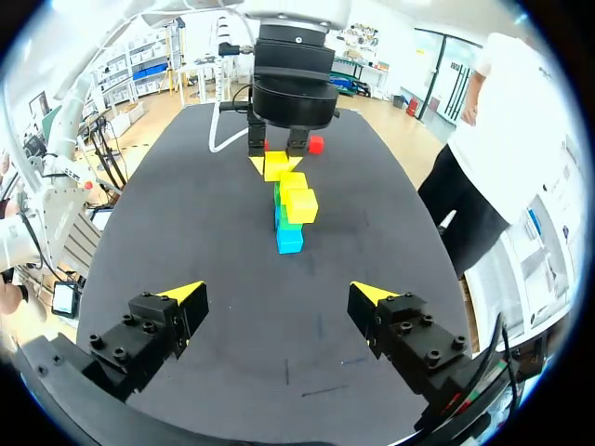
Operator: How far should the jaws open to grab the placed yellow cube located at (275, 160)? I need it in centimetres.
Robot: 3.6 cm
